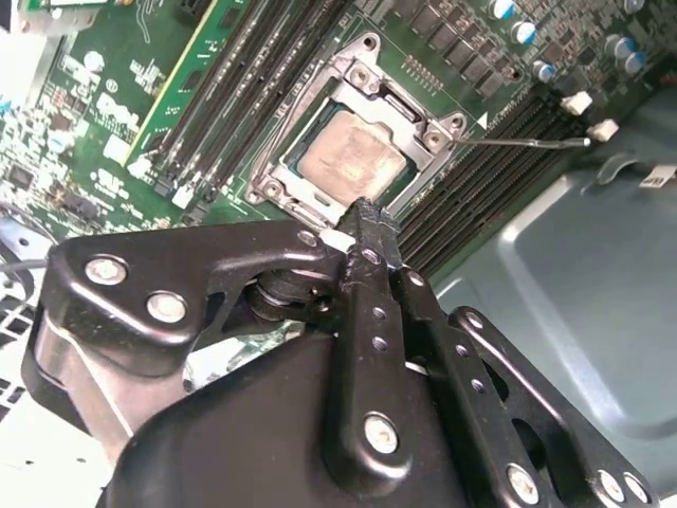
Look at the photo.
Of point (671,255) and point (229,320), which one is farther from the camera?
point (671,255)

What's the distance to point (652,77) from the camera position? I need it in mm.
192 millimeters

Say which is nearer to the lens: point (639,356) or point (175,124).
point (639,356)

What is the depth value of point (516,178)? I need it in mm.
218 millimeters

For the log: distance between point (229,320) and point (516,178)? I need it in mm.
176 millimeters

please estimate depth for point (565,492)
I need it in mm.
81 millimeters

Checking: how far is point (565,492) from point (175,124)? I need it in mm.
197 millimeters

